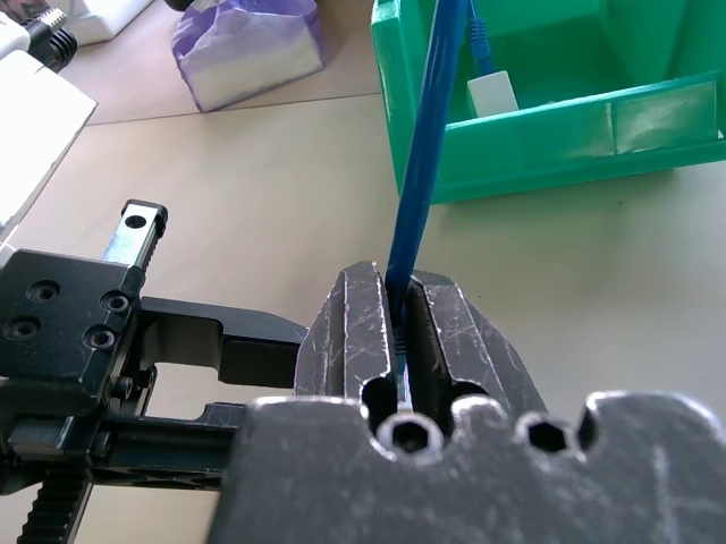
[request] quick check: the point at (143, 300) or the bin at (546, 125) closer to cam?
[reply] The point at (143, 300)
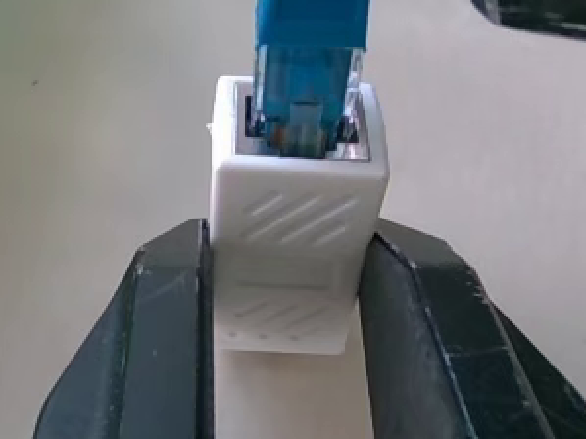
[request] quick check: the white coupler at (287, 212) or the point at (455, 394) closer to cam?
[reply] The point at (455, 394)
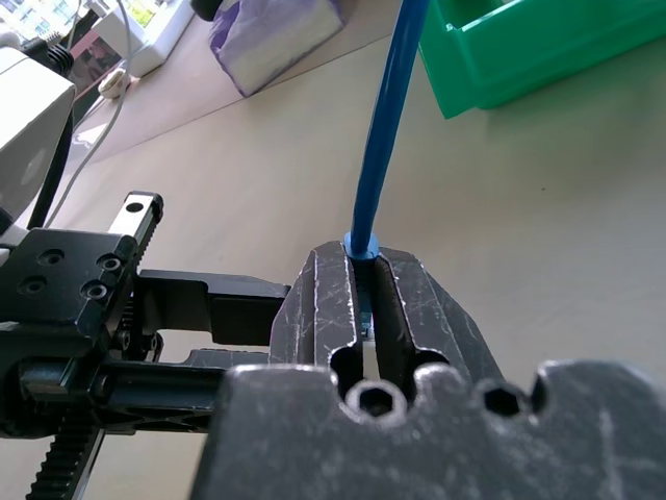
[request] quick check: the point at (407, 322) or the point at (47, 309) closer to cam?
[reply] The point at (407, 322)
